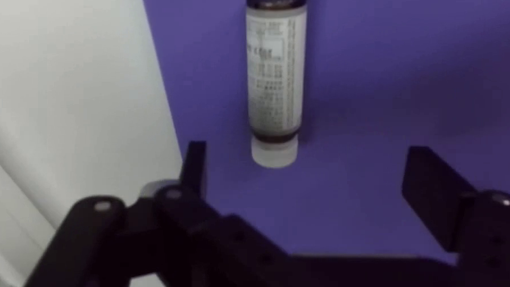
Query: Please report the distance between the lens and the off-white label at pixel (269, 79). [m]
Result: The off-white label at pixel (269, 79) sits about 0.17 m away.
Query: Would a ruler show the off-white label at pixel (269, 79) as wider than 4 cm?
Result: No
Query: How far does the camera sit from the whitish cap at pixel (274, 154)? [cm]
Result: I'd estimate 19 cm.
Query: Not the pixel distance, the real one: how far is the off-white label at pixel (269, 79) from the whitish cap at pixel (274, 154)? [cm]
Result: Roughly 4 cm in a straight line.
